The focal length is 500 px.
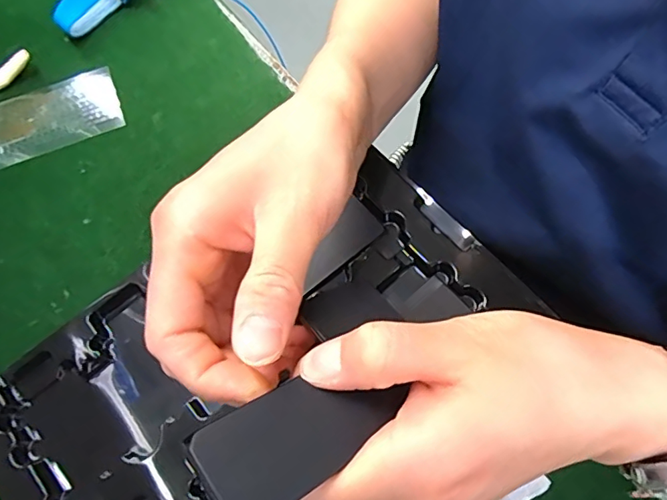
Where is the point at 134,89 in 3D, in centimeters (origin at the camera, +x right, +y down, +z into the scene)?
(-15.3, -12.4, 39.2)

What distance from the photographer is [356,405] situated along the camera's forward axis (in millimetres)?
165

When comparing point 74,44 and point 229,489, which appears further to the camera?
point 74,44

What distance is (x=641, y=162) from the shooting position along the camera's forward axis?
8.02 inches

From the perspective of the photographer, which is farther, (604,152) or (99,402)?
(99,402)

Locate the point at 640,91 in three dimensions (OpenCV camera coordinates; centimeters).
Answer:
(12.0, -6.2, 19.5)

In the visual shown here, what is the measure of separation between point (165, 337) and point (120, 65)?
12.30 inches

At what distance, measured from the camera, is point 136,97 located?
15.34 inches

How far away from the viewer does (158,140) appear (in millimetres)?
373

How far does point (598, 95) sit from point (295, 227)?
13.9 cm

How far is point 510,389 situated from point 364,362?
46 mm

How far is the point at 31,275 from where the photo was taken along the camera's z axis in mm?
343

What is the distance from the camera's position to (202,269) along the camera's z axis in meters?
0.178

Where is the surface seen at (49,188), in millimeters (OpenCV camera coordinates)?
(-205, -45, 369)

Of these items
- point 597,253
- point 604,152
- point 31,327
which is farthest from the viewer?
point 31,327

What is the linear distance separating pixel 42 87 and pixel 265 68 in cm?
17.4

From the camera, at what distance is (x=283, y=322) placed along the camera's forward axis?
17.0 centimetres

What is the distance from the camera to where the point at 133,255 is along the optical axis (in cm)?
34.4

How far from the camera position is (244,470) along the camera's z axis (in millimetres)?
145

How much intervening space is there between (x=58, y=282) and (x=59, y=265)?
0.040ft

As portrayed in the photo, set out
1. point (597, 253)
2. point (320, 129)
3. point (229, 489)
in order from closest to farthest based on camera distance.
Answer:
1. point (229, 489)
2. point (320, 129)
3. point (597, 253)

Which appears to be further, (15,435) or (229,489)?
(15,435)

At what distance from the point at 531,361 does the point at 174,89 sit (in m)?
0.335
